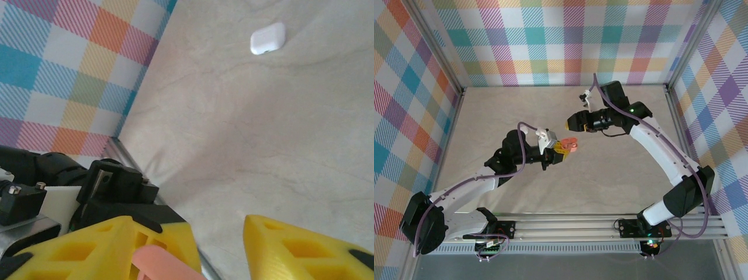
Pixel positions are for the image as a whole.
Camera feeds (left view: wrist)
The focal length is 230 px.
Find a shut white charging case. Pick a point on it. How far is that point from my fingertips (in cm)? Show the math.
Where the fingertips would meet: at (187, 227), depth ≈ 9.3 cm
Shut white charging case: at (267, 39), depth ≈ 38.2 cm
Ahead = object depth - fingertip depth = 38.2 - 9.3 = 28.9 cm
Right of the fingertips ≈ 13.9 cm
Down from the fingertips ≈ -20.5 cm
Distance = √(ahead² + right² + down²) = √(28.9² + 13.9² + (-20.5)²) = 38.1 cm
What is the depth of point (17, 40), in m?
0.52
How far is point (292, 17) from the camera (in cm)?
37.9
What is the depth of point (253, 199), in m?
0.38
